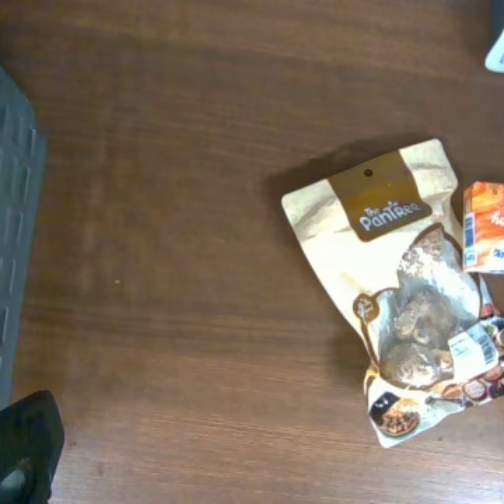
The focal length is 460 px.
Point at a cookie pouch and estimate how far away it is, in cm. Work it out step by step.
Location: (373, 217)
Opposite edges: (358, 165), (459, 411)
Apparent span = sqrt((459 - 358)^2 + (411 - 165)^2) = 266 px
True span ≈ 21.7 cm
Distance from the camera = focal length * true span / apparent span = 460 * 21.7 / 266 = 37.5 cm
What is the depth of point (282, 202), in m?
0.377
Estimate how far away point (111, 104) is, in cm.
40.7
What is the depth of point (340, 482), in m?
0.384
